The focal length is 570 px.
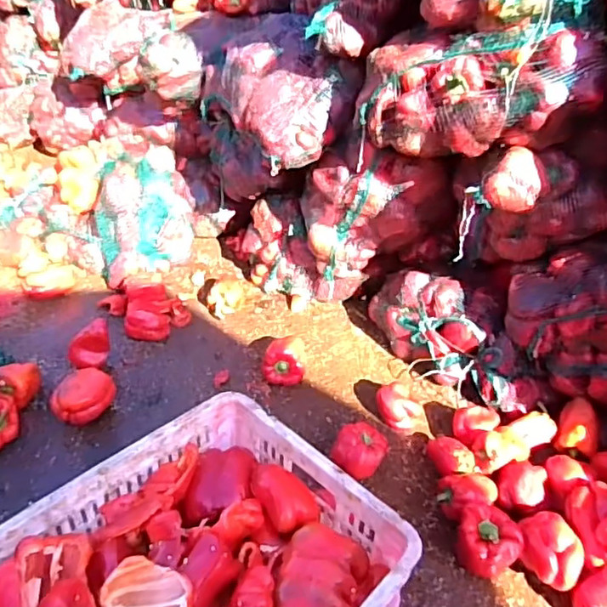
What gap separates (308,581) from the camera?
66.7 centimetres

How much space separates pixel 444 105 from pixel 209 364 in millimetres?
740

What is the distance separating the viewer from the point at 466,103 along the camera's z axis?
95.6cm

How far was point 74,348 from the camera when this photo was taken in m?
1.260

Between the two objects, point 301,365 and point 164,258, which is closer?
point 301,365

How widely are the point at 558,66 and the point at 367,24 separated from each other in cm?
43.4

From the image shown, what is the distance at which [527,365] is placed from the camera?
3.950 ft

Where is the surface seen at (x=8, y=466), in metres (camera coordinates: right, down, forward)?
(-0.548, 0.303, 1.064)

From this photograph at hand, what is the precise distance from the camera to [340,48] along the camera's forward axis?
112.9 cm

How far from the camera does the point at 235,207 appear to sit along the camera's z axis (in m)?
1.698

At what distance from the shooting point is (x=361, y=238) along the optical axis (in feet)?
4.307

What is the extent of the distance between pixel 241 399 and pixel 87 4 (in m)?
1.799

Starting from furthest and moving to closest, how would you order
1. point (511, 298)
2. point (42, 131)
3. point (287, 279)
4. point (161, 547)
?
1. point (42, 131)
2. point (287, 279)
3. point (511, 298)
4. point (161, 547)

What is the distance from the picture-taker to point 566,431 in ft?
3.679

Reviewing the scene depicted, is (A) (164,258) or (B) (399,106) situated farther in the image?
(A) (164,258)

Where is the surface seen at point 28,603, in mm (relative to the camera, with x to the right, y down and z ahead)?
(-302, 329, 628)

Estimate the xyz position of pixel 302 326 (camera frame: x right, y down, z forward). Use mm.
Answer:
(-3, 57, 1452)

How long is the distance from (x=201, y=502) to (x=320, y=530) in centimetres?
17.0

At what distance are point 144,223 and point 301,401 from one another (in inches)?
28.58

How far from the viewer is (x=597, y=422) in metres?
1.133

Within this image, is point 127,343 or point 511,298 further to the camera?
point 127,343

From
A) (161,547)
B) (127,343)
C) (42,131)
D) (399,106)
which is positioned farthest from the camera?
(42,131)

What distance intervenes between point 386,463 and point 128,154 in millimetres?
1234
